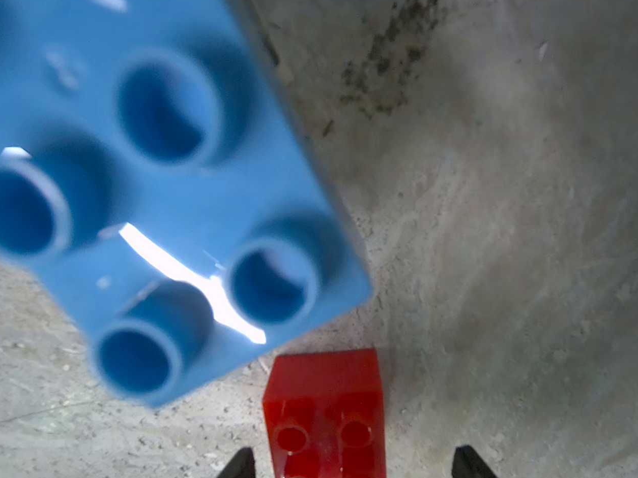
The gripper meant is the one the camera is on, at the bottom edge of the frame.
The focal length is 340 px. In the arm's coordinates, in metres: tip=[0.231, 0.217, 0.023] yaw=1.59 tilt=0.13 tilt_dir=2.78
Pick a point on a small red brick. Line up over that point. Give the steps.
Small red brick: at (327, 422)
Spot straight below the gripper: (350, 464)
Gap right in the picture ≈ -0.007 m
Gap up in the picture ≈ 0.015 m
Picture right, in the arm's axes = (cos(yaw), sin(yaw)) = (cos(1.59), sin(1.59)) = (-0.019, 1.000)
Picture up, in the arm's axes = (-sin(yaw), cos(yaw)) = (-1.000, -0.019)
Move = gap right × picture right + gap up × picture up = -0.007 × (-0.019, 1.000) + 0.015 × (-1.000, -0.019) = (-0.015, -0.007) m
New position = tip + move = (0.231, 0.217) + (-0.015, -0.007) = (0.216, 0.210) m
Length of the move = √((-0.015)² + (-0.007)²) = 0.017 m
Already lined up (within 0.02 m)? 0.017 < 0.02, so yes
